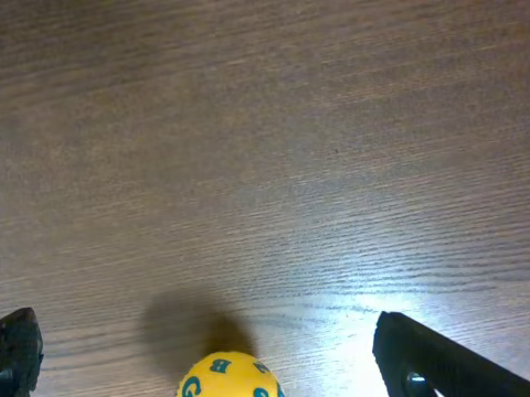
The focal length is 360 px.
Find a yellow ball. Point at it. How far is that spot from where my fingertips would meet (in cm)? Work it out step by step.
Where the fingertips would meet: at (211, 328), depth ~ 9.5 cm
Yellow ball: at (229, 375), depth ~ 19.3 cm
Ahead = object depth - fingertip depth = 19.3 - 9.5 = 9.8 cm
Right of the fingertips ~ 0.9 cm
Down from the fingertips ~ 6.2 cm
Straight-line distance = sqrt(ahead**2 + right**2 + down**2) = sqrt(9.8**2 + 0.9**2 + 6.2**2) = 11.6 cm
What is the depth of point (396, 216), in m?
0.22
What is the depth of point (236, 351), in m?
0.24
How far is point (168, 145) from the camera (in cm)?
21.2
